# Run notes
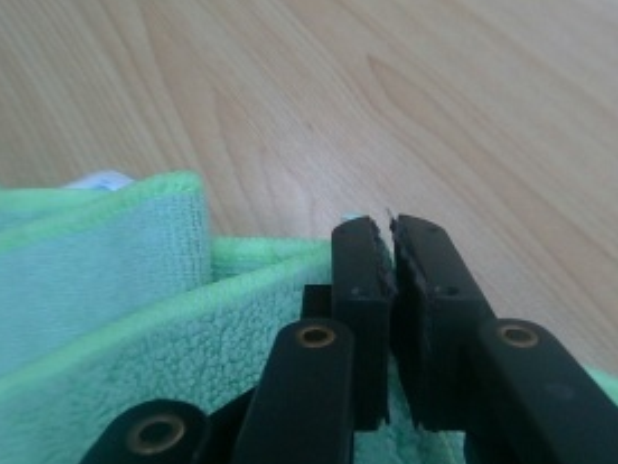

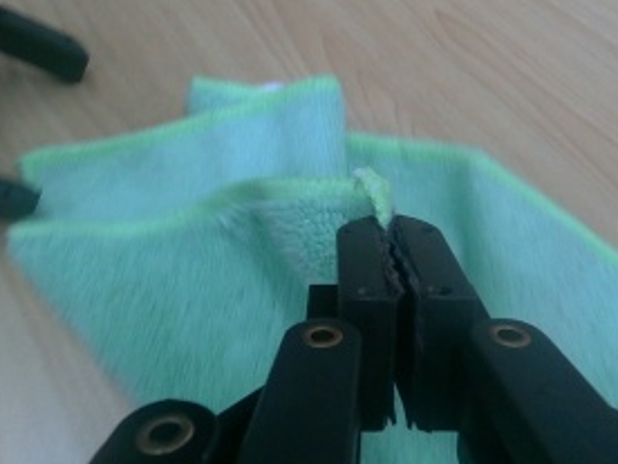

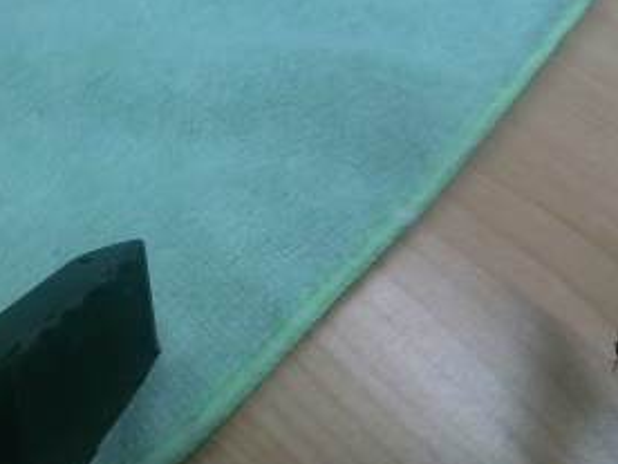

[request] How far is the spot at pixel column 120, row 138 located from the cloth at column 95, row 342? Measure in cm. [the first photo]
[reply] About 9.0 cm
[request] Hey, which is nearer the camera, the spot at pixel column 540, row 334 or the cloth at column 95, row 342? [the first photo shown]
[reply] The spot at pixel column 540, row 334
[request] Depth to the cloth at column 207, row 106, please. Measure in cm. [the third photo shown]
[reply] About 14.3 cm
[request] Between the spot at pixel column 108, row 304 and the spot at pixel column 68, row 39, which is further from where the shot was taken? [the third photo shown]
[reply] The spot at pixel column 68, row 39
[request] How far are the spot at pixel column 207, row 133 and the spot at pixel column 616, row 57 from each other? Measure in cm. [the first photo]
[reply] About 15.5 cm
